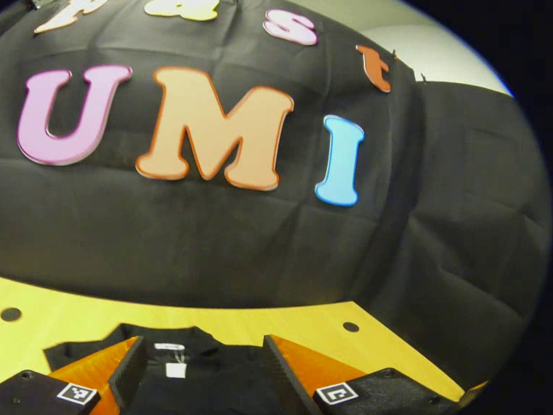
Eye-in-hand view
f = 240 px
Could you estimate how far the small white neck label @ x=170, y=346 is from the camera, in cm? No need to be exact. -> 30 centimeters
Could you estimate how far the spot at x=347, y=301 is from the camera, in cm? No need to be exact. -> 71 centimeters
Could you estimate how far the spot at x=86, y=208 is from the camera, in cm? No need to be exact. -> 37 centimeters
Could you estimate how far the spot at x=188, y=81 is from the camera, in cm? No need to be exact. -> 43 centimeters
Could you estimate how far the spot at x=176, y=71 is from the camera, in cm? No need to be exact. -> 42 centimeters
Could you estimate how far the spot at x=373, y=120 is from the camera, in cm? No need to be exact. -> 75 centimeters
